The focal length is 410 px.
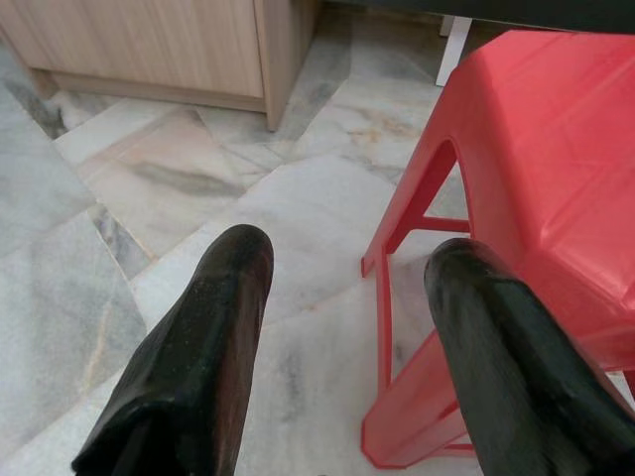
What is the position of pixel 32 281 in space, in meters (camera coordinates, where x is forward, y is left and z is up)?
(0.674, 0.490, -0.074)

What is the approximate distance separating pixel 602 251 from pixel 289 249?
21.84 inches

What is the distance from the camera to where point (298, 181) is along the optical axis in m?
0.808

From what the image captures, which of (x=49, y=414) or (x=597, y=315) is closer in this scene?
(x=597, y=315)

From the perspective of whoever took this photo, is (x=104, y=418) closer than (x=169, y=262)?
Yes

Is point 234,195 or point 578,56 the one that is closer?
point 578,56

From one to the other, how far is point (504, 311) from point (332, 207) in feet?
2.326

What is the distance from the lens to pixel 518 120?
0.258m

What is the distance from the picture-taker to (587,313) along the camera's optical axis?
0.629 ft

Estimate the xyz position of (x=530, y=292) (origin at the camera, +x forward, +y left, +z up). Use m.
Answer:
(0.073, -0.039, -0.010)

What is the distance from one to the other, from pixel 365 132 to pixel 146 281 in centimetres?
55.0

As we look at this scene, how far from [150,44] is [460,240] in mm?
836

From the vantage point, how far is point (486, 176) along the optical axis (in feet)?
0.876

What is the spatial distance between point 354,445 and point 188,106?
2.595ft

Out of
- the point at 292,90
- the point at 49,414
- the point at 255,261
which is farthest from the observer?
the point at 292,90

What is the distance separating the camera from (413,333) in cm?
63.8

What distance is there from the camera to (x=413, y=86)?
3.227ft

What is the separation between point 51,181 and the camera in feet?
2.615

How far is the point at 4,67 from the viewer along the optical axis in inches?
39.16

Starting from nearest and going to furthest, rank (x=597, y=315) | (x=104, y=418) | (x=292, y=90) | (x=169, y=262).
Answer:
(x=104, y=418) < (x=597, y=315) < (x=169, y=262) < (x=292, y=90)

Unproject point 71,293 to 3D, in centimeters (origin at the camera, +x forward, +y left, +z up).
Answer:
(66.2, 41.4, -9.3)

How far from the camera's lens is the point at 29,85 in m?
0.959

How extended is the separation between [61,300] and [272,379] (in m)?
0.379
